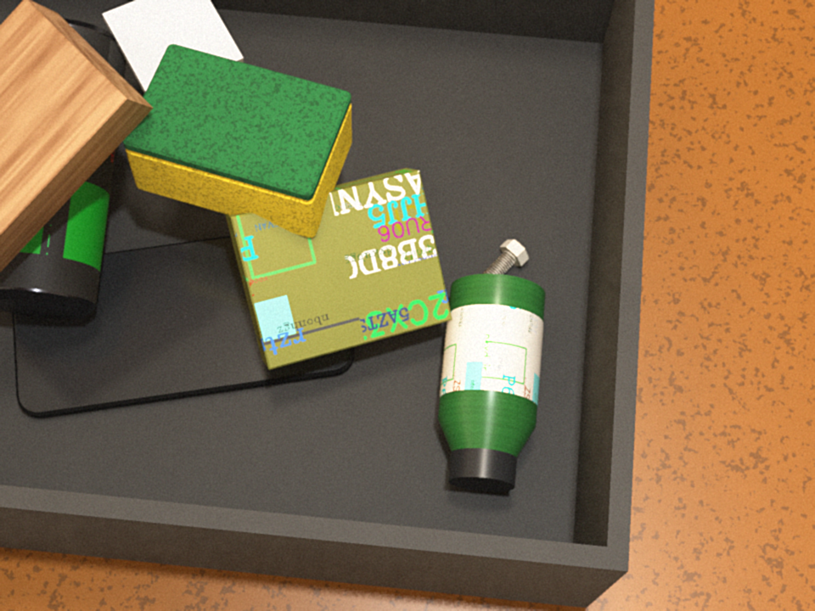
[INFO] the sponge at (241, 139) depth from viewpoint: 55.8 centimetres.
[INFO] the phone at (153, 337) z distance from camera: 62.9 centimetres.
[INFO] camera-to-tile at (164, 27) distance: 62.2 centimetres.
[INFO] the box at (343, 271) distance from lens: 59.0 centimetres.
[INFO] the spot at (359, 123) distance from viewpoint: 67.5 centimetres.
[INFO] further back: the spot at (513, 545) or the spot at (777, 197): The spot at (777, 197).
